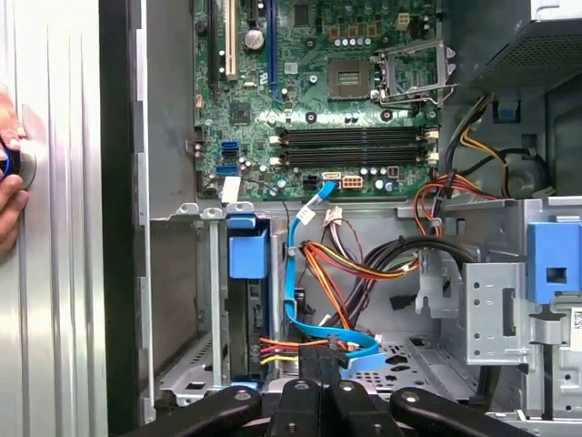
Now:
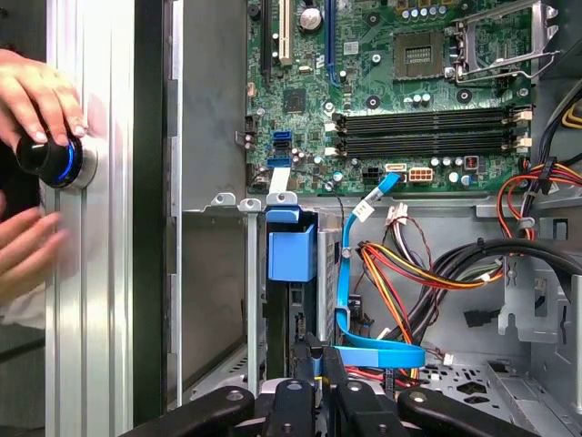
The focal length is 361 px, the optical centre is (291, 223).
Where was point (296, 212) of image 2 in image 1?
[252, 219]
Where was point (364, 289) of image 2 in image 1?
[306, 282]
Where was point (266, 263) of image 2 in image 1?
[227, 264]
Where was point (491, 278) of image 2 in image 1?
[410, 268]
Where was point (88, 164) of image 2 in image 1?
[26, 168]
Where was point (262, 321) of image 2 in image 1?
[224, 315]
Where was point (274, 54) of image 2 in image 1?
[221, 69]
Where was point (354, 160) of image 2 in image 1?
[295, 169]
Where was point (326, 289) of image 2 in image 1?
[277, 284]
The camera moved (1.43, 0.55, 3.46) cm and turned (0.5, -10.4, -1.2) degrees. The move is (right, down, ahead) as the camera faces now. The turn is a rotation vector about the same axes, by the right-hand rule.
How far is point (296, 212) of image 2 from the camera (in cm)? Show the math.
Same point in image 1: (252, 219)
Lens distortion: small
With the camera's turn undone = (252, 219) rotated by (-0.5, 10.4, 1.2) degrees = (318, 222)
Shift in x = 318 − 296 = 22 px
Pixels from centre = 318 − 291 = 27 px
Depth = (focal length × move right − pixels from centre × move ahead) / shift = (361 × 1.43 − 27 × 3.46) / 22 = (516.23 − 93.42) / 22 = 422.81 / 22 = 19.2 cm
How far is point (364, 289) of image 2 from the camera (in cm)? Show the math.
Same point in image 1: (306, 282)
Lens distortion: small
With the camera's turn undone = (306, 282) rotated by (-0.5, 10.4, 1.2) degrees = (372, 288)
Shift in x = 372 − 364 = 8 px, too small to triangulate
Estimated depth ≈ 33.5 cm
